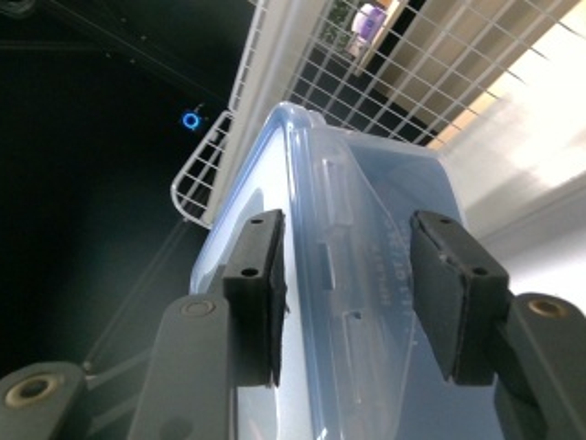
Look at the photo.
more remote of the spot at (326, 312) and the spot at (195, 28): the spot at (195, 28)
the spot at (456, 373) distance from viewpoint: 7.6 cm
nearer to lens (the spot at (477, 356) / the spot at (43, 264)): the spot at (477, 356)
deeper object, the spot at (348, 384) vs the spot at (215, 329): the spot at (348, 384)
